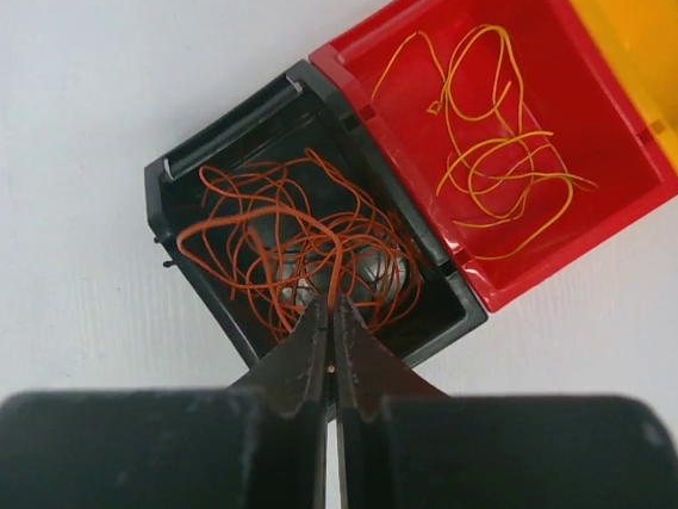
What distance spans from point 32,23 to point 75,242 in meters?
0.148

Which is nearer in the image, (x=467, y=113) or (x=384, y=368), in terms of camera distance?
(x=384, y=368)

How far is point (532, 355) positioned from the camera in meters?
0.320

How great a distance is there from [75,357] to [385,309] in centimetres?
21.8

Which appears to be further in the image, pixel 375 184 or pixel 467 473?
pixel 375 184

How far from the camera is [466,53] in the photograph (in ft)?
0.967

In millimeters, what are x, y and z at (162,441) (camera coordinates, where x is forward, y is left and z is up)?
(32, 12, -13)

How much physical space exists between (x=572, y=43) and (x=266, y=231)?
0.660 ft

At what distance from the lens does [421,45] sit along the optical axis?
0.946ft

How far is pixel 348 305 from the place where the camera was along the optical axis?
13.3 cm

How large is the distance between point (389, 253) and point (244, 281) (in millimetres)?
89

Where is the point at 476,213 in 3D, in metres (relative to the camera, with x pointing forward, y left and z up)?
(0.305, -0.090, 0.027)

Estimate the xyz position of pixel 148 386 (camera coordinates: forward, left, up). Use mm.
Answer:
(322, 133, -92)

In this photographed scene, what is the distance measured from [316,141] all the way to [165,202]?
103 mm

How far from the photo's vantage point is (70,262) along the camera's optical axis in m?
0.316

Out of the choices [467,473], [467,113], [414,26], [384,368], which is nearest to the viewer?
[467,473]

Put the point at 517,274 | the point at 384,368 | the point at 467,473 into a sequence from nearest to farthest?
the point at 467,473 → the point at 384,368 → the point at 517,274

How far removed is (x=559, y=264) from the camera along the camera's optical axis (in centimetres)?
24.3

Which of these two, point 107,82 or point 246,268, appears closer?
point 246,268

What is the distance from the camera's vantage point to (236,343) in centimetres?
24.0

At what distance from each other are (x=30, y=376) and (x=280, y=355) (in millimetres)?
311

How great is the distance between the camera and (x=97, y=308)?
31.8cm

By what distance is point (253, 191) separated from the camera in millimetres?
304
